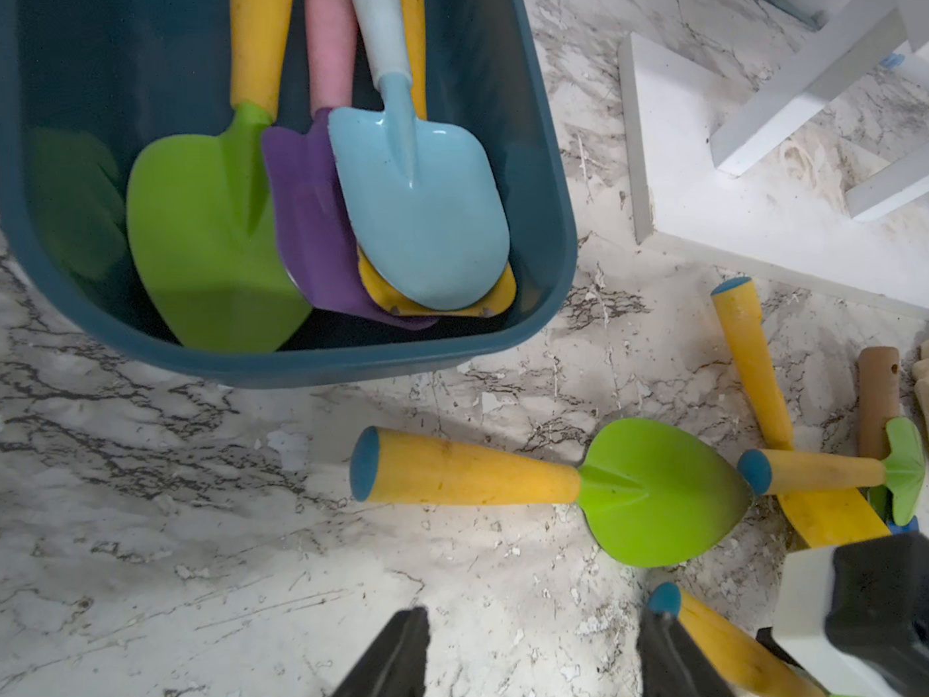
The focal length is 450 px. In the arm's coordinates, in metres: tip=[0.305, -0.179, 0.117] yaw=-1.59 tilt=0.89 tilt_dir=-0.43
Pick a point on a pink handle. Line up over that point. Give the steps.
Pink handle: at (329, 10)
Spot straight below the gripper: (420, 589)
Offset right in the image: about -0.066 m
Offset up in the image: about 0.231 m
Image right, in the arm's axes = (cos(yaw), sin(yaw)) = (cos(-1.59), sin(-1.59)) = (-0.019, -1.000)
Image up, in the arm's axes = (-sin(yaw), cos(yaw)) = (1.000, -0.019)
Move = offset right * image right + offset up * image up = -0.066 * (-0.019, -1.000) + 0.231 * (1.000, -0.019) = (0.232, 0.062) m
Goal = tip + move = (0.305, -0.179) + (0.232, 0.062) = (0.537, -0.117) m
Distance to move = sqrt(0.232^2 + 0.062^2) = 0.240 m
Lined up before the move (within 0.02 m)? 0.240 >= 0.02, so no
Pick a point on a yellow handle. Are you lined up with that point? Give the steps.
Yellow handle: at (263, 67)
Spot straight below the gripper: (420, 589)
Offset right in the image: about -0.088 m
Offset up in the image: about 0.195 m
Image right, in the arm's axes = (cos(yaw), sin(yaw)) = (cos(-1.59), sin(-1.59)) = (-0.019, -1.000)
Image up, in the arm's axes = (-sin(yaw), cos(yaw)) = (1.000, -0.019)
Move = offset right * image right + offset up * image up = -0.088 * (-0.019, -1.000) + 0.195 * (1.000, -0.019) = (0.197, 0.084) m
Goal = tip + move = (0.305, -0.179) + (0.197, 0.084) = (0.502, -0.095) m
Distance to move = sqrt(0.197^2 + 0.084^2) = 0.214 m
Lined up (within 0.02 m)? 0.214 >= 0.02, so no
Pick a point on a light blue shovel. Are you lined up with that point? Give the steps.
Light blue shovel: at (417, 183)
Spot straight below the gripper: (420, 589)
Offset right in the image: about -0.021 m
Offset up in the image: about 0.159 m
Image right, in the arm's axes = (cos(yaw), sin(yaw)) = (cos(-1.59), sin(-1.59)) = (-0.019, -1.000)
Image up, in the arm's axes = (-sin(yaw), cos(yaw)) = (1.000, -0.019)
Move = offset right * image right + offset up * image up = -0.021 * (-0.019, -1.000) + 0.159 * (1.000, -0.019) = (0.159, 0.018) m
Goal = tip + move = (0.305, -0.179) + (0.159, 0.018) = (0.464, -0.161) m
Distance to move = sqrt(0.159^2 + 0.018^2) = 0.160 m
Lined up (within 0.02 m)? 0.160 >= 0.02, so no
